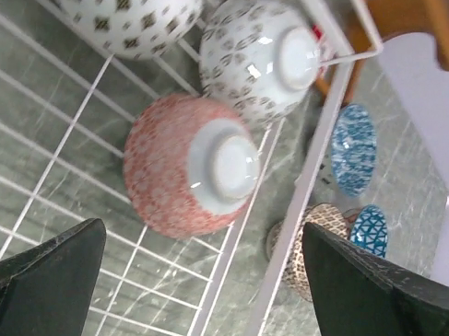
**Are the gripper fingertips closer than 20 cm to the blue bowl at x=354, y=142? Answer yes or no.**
No

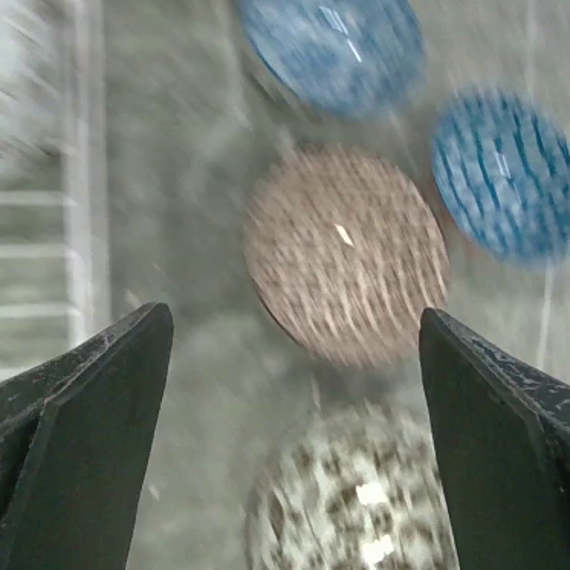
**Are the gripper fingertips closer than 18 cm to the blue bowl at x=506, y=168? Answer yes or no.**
No

